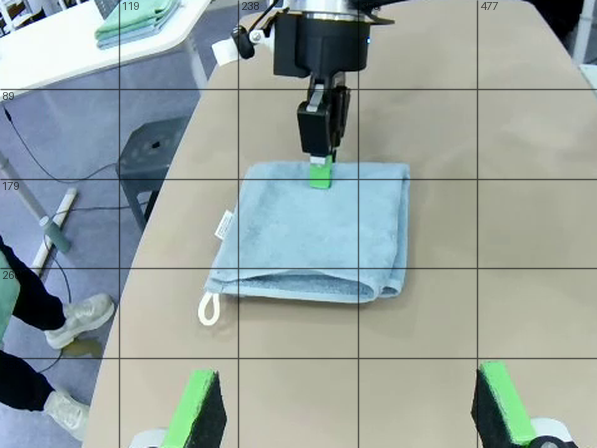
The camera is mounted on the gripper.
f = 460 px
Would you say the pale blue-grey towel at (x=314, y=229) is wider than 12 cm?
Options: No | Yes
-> Yes
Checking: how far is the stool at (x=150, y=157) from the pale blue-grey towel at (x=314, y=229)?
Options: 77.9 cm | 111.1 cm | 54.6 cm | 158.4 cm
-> 111.1 cm
